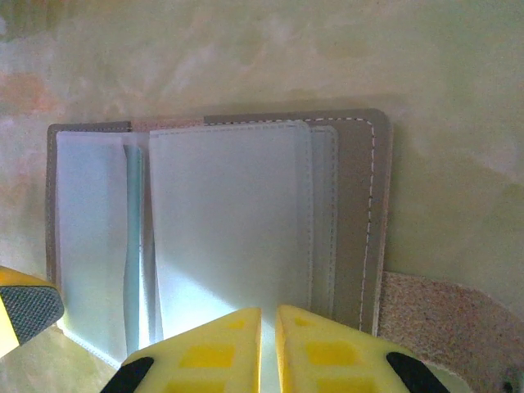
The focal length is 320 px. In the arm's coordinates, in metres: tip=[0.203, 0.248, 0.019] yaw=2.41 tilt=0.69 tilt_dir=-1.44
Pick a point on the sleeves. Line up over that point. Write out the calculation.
Sleeves: at (229, 213)
Where the gripper would land: (283, 313)
Error right in the picture: about -0.011 m
Error up in the picture: about 0.032 m
Picture right, in the arm's axes = (cos(yaw), sin(yaw)) = (cos(2.41), sin(2.41)) = (-0.744, 0.668)
Picture up, in the arm's axes = (-sin(yaw), cos(yaw)) = (-0.668, -0.744)
Move = error right * picture right + error up * picture up = -0.011 * (-0.744, 0.668) + 0.032 * (-0.668, -0.744) = (-0.013, -0.031) m
New position = tip + move = (0.203, 0.248) + (-0.013, -0.031) = (0.190, 0.217) m
Distance to move = sqrt((-0.013)^2 + (-0.031)^2) = 0.034 m
Lined up already (within 0.02 m)? 0.034 >= 0.02, so no
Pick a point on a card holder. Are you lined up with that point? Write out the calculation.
Card holder: at (364, 213)
Where the gripper would land: (283, 313)
Error right in the picture: about 0.028 m
Error up in the picture: about 0.032 m
Picture right, in the arm's axes = (cos(yaw), sin(yaw)) = (cos(2.41), sin(2.41)) = (-0.744, 0.668)
Picture up, in the arm's axes = (-sin(yaw), cos(yaw)) = (-0.668, -0.744)
Move = error right * picture right + error up * picture up = 0.028 * (-0.744, 0.668) + 0.032 * (-0.668, -0.744) = (-0.042, -0.005) m
New position = tip + move = (0.203, 0.248) + (-0.042, -0.005) = (0.161, 0.243) m
Distance to move = sqrt((-0.042)^2 + (-0.005)^2) = 0.042 m
Lined up (within 0.02 m)? 0.042 >= 0.02, so no
